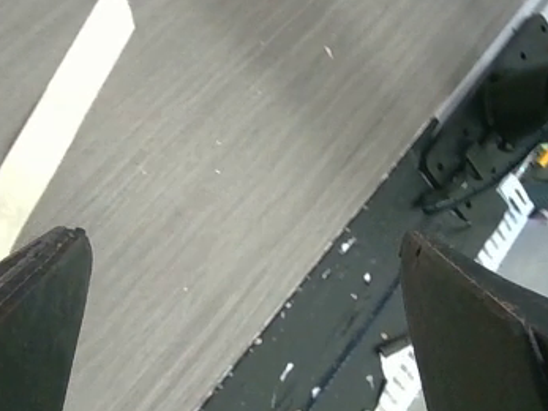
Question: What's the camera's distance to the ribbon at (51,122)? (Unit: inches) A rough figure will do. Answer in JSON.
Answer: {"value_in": 13}

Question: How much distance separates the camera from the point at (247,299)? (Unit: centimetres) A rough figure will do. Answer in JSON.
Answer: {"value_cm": 40}

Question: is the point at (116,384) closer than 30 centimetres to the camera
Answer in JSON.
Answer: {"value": false}

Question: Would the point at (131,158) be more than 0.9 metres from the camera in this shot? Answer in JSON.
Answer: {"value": false}

